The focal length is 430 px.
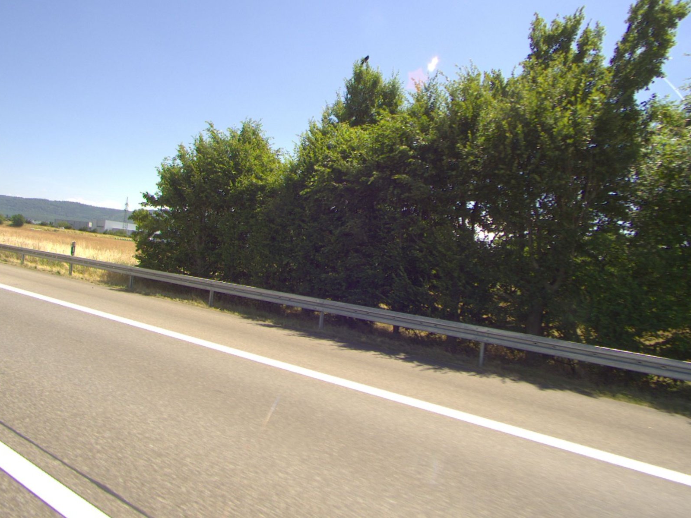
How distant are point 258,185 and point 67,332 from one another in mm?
9138

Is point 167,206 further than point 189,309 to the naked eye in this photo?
Yes

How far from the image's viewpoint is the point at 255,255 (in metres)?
14.6

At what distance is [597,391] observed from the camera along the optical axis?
8.44 meters

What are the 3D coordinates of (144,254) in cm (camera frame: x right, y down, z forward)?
(-795, -18, 1657)

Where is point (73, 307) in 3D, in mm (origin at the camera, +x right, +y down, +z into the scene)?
(-6236, 1066, 9483)

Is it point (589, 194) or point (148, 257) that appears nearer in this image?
point (589, 194)

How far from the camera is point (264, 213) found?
14536 mm

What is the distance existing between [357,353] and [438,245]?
14.4ft

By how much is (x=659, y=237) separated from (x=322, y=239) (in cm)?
844

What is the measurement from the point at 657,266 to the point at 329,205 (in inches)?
325

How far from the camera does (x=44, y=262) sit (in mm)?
20802

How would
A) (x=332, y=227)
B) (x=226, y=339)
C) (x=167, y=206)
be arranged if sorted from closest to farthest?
1. (x=226, y=339)
2. (x=332, y=227)
3. (x=167, y=206)

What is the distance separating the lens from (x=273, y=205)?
569 inches

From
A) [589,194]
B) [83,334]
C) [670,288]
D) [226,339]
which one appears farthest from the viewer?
[589,194]

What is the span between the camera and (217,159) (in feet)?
50.6

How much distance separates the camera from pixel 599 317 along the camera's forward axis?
9.40m

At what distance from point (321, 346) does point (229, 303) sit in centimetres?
732

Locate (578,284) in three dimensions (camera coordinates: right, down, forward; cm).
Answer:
(528, 56, 993)

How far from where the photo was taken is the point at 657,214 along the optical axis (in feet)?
33.3

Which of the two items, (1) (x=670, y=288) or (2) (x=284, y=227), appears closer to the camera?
(1) (x=670, y=288)

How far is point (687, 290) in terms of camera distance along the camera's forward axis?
9.18 metres

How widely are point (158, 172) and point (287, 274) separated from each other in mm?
7682
